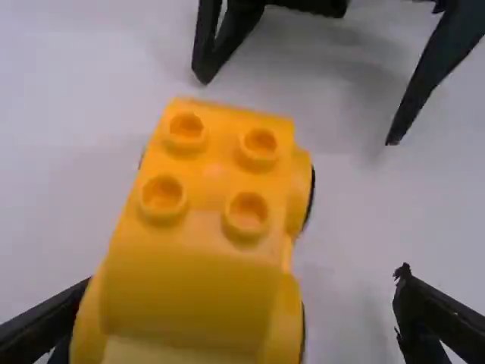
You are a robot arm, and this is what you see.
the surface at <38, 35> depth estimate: 164 millimetres
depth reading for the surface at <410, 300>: 85 millimetres
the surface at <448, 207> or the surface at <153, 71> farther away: the surface at <153, 71>
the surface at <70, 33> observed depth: 169 millimetres
